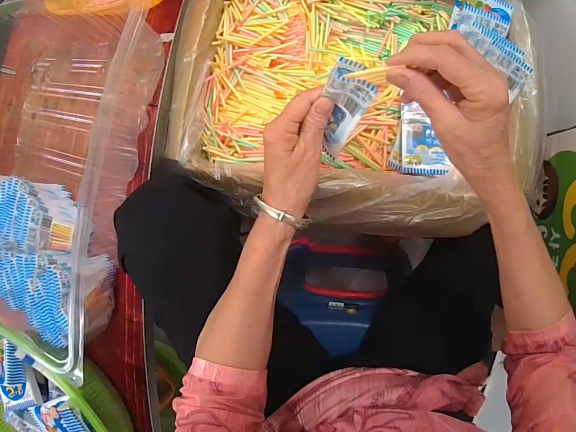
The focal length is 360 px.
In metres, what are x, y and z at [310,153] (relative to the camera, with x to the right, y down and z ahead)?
(0.020, -0.056, 0.317)

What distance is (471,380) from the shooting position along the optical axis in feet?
1.338

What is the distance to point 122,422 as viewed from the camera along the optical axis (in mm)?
422

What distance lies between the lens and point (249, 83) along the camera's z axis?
0.441 metres

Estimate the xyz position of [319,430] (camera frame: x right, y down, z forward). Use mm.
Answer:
(28, 223, 319)

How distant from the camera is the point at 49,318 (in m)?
0.348

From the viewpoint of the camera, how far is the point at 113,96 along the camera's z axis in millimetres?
295

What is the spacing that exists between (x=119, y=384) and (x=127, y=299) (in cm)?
15.8

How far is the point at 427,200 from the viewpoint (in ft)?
1.215

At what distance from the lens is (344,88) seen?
288mm

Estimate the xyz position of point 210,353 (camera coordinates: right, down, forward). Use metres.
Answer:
(-0.079, 0.136, 0.330)

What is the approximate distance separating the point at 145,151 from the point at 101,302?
20.4 centimetres

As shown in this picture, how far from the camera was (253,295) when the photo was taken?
331 mm

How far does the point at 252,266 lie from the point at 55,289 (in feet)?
0.813

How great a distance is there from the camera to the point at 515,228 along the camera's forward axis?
0.253 m

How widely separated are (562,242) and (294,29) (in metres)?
0.454

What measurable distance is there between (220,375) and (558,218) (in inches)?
18.29
